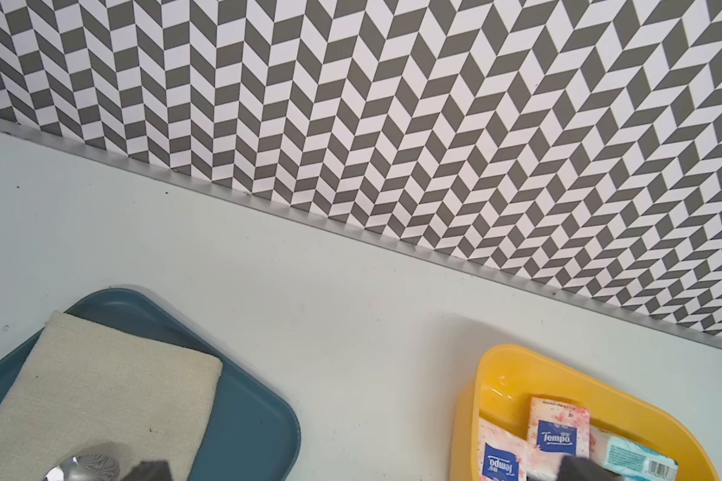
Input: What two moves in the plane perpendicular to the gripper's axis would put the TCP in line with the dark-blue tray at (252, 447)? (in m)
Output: 0.070 m to the left, 0.214 m down
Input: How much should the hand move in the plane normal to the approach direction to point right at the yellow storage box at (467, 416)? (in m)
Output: 0.114 m to the right, 0.206 m down
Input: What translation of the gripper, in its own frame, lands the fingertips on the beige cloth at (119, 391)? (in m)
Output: 0.172 m to the left, 0.163 m down, 0.169 m forward
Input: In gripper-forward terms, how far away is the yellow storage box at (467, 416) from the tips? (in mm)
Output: 184 mm
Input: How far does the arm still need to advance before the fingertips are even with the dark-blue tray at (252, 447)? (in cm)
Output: 16.1 cm
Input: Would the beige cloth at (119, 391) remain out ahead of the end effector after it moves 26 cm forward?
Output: no
